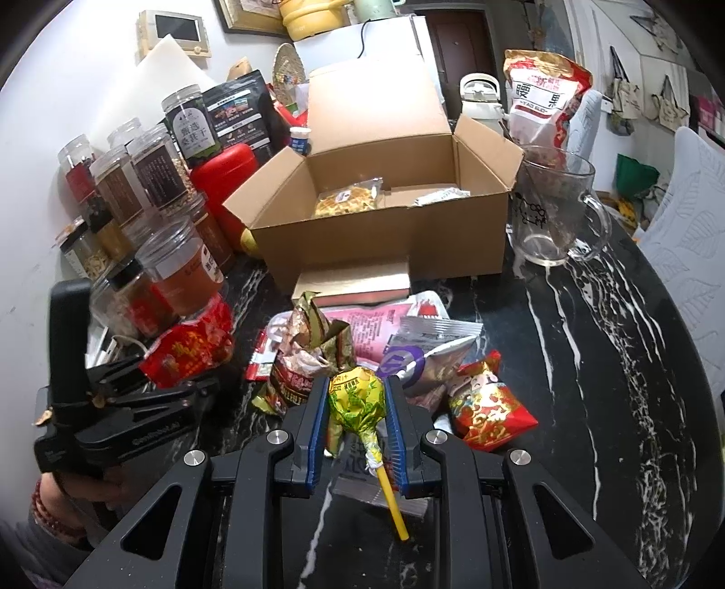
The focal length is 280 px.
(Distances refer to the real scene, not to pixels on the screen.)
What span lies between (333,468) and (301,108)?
2.366 feet

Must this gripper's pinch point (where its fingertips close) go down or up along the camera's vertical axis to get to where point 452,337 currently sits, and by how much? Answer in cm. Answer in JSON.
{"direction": "up", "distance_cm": 2.0}

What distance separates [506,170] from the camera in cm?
19.6

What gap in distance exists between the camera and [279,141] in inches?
16.09

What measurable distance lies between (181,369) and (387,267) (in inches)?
7.21

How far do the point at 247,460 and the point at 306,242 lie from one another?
200 mm

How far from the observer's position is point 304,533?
0.133 meters

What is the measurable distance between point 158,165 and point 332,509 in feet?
1.257

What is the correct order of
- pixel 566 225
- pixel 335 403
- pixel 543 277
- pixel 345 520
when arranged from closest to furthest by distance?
pixel 335 403, pixel 345 520, pixel 566 225, pixel 543 277

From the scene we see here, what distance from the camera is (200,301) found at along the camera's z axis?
294mm

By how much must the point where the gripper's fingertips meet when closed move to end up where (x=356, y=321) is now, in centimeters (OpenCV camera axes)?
(-0.1, -2.7, 8.5)

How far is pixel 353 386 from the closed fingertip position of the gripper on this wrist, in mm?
26

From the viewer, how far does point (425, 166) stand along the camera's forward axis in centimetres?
38.9

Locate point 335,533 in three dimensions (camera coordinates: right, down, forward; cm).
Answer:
(-1.3, 13.8, 13.0)

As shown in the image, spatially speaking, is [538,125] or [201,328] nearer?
[201,328]

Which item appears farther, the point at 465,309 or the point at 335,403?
the point at 465,309

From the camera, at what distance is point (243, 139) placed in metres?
0.376

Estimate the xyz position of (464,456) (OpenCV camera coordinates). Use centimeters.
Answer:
(2.9, 4.0, 6.5)

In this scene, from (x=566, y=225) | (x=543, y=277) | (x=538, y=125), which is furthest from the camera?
(x=538, y=125)

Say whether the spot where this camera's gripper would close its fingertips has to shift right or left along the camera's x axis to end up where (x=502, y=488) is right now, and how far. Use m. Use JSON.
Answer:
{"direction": "right", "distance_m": 0.039}

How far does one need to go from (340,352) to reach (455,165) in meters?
0.359

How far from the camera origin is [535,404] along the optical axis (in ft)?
0.514

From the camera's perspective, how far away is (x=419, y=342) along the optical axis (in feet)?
0.538

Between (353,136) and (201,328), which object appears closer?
(201,328)

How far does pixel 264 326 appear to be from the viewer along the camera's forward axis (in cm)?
27.4

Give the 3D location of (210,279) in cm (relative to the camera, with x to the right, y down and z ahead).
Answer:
(-17.5, -3.6, 29.8)
